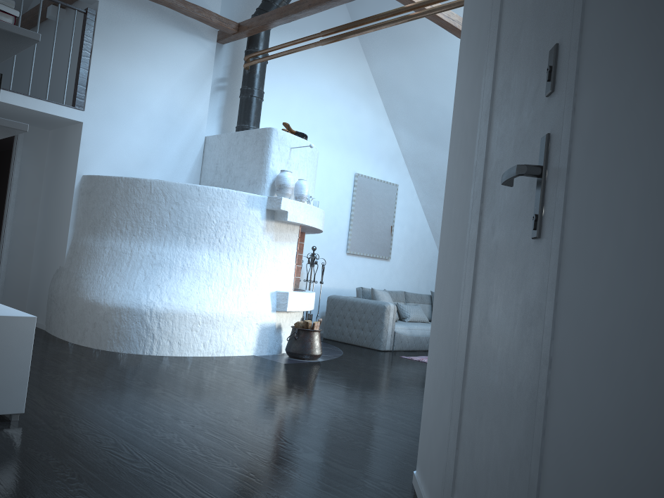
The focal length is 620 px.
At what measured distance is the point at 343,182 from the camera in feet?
29.6

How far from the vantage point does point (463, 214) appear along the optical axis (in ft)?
7.52

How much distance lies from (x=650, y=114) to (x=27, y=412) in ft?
10.6

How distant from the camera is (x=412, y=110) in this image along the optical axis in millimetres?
9263

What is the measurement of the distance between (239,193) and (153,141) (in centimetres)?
135

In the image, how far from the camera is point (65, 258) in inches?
241

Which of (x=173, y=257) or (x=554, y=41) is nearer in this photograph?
(x=554, y=41)

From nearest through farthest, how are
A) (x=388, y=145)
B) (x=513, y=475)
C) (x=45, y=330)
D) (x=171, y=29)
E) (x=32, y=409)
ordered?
(x=513, y=475) < (x=32, y=409) < (x=45, y=330) < (x=171, y=29) < (x=388, y=145)

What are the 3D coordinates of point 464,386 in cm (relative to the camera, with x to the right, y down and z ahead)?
(41, 42, 191)

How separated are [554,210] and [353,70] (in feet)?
27.1

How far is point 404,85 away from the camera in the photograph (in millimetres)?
9079

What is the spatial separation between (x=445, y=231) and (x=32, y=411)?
2.29 m

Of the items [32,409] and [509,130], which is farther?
[32,409]

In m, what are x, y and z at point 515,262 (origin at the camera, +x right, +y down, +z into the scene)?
(0.43, 0.03, 1.47)

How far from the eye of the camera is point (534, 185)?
138 cm

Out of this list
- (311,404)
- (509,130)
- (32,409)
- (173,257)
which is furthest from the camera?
(173,257)

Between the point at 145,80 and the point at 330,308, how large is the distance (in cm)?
377

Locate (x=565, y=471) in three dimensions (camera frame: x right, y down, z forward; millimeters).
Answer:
(374, 357, 1008)

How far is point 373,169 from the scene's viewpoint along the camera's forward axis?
947 centimetres

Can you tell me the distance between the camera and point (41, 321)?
20.9ft

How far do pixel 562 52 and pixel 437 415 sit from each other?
4.99ft

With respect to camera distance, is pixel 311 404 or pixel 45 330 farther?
pixel 45 330

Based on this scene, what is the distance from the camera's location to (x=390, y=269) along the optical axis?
9.84 m
